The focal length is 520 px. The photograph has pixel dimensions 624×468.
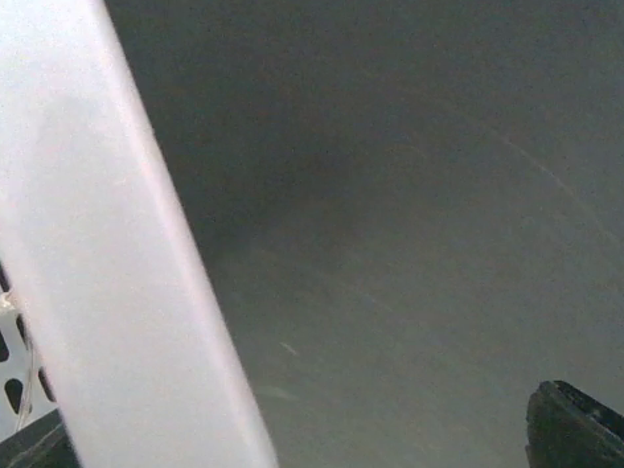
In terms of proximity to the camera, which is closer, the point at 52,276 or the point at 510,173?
the point at 52,276

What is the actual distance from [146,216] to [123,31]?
105mm

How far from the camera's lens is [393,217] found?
0.506ft

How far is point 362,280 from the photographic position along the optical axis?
154 millimetres

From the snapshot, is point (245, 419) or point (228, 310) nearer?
point (245, 419)

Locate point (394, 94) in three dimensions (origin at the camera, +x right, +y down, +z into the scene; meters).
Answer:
(0.025, -0.042, 0.154)

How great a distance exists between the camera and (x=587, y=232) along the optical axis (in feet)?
0.521

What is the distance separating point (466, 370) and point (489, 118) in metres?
0.077

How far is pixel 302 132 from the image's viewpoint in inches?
5.98

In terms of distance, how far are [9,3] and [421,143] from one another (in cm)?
11.5

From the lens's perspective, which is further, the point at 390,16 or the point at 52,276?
the point at 390,16

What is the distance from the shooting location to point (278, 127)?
0.497 ft

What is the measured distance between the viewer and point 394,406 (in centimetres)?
15.5

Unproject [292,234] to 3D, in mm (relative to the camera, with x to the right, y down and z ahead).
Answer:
(-6, 0, 152)

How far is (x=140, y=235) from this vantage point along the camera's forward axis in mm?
65

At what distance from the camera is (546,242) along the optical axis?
15.8 centimetres

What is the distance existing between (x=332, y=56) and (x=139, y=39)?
0.056m

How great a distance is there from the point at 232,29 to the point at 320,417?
0.383 ft

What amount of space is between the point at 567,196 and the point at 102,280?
142 millimetres

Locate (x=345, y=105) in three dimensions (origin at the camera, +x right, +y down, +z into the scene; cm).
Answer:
(1.0, -3.8, 15.3)

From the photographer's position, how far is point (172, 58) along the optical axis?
0.149 meters
